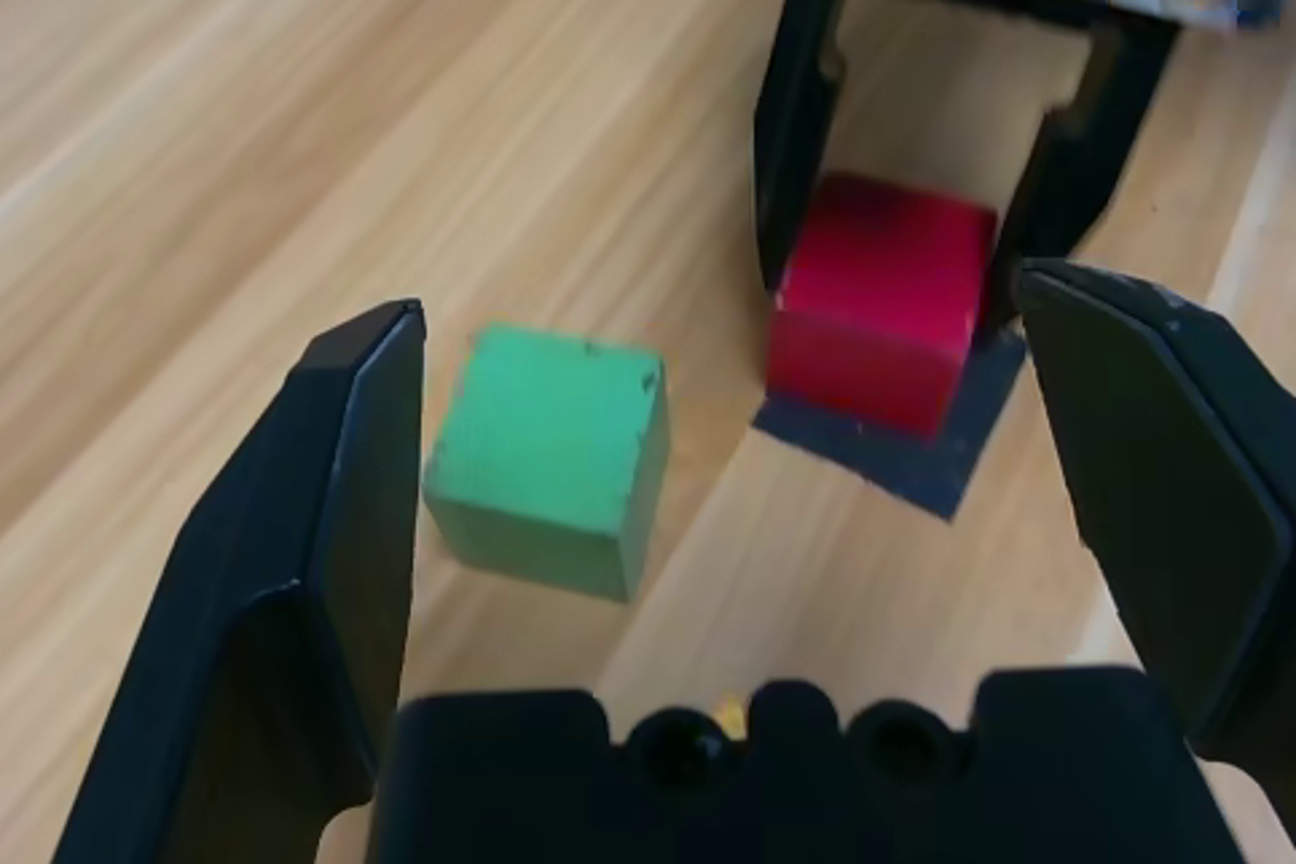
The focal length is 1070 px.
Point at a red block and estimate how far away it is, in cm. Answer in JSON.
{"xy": [876, 315], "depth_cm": 22.0}
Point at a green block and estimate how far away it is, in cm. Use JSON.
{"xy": [554, 441], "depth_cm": 20.8}
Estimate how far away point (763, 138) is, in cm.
22.7
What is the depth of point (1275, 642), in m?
0.078
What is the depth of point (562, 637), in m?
0.223
